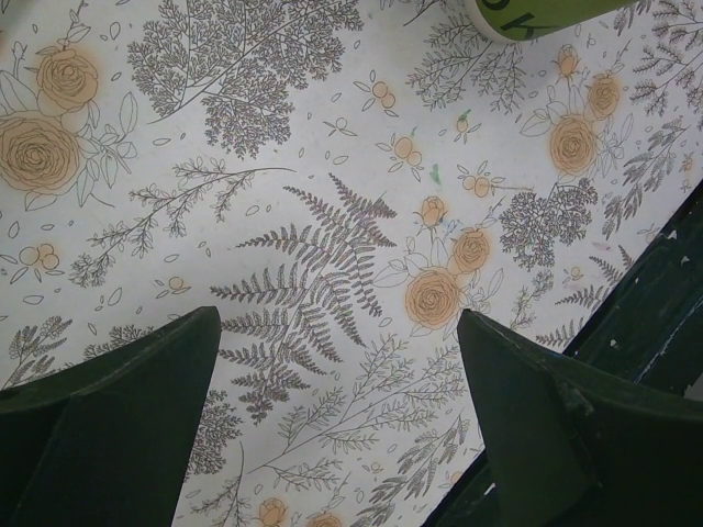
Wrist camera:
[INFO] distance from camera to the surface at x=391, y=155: 26.4 cm
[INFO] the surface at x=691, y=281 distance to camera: 35.2 cm
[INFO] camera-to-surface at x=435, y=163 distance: 27.2 cm
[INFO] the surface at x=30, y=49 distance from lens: 20.6 cm
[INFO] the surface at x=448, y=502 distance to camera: 32.1 cm
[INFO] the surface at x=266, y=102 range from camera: 23.9 cm
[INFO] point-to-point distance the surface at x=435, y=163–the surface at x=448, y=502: 24.8 cm
